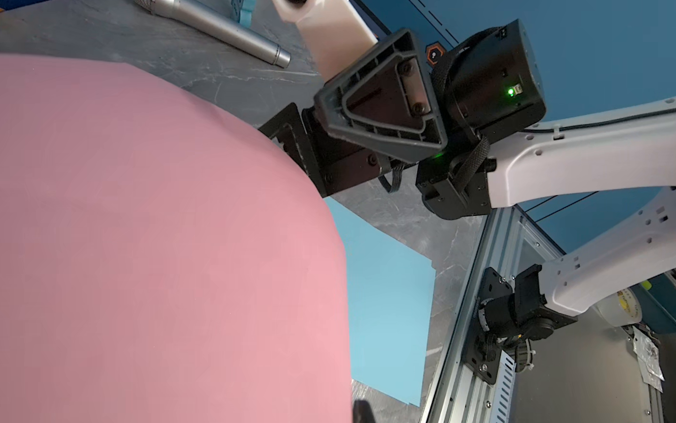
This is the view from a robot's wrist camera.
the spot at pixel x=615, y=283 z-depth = 358 millimeters
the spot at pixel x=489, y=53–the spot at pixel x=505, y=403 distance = 506 millimeters
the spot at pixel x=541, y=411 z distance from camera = 526 millimeters
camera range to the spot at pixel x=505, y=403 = 497 millimeters
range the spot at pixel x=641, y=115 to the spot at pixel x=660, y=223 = 131 millimeters
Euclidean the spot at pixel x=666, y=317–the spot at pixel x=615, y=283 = 658 millimeters
